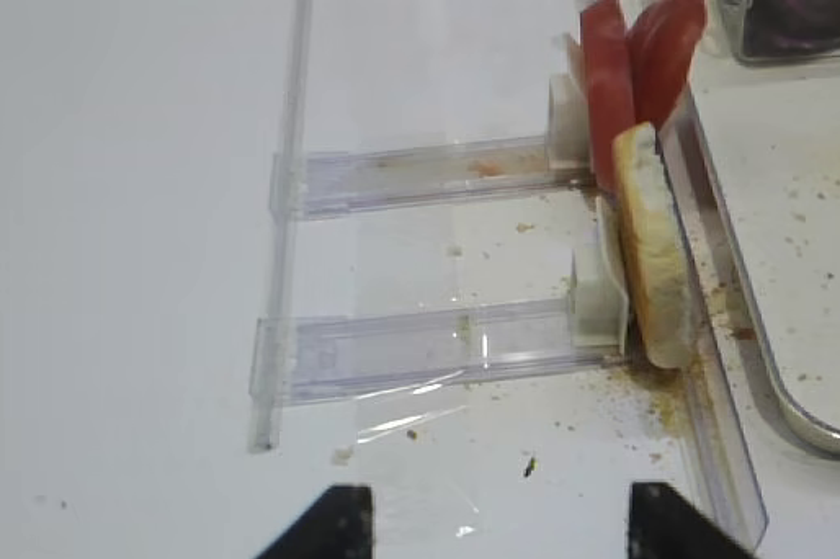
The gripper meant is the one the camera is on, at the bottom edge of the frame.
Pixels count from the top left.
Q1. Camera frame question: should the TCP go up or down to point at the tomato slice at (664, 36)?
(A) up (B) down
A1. A

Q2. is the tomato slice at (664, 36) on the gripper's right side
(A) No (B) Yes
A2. B

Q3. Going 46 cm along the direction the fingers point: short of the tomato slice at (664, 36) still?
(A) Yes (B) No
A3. B

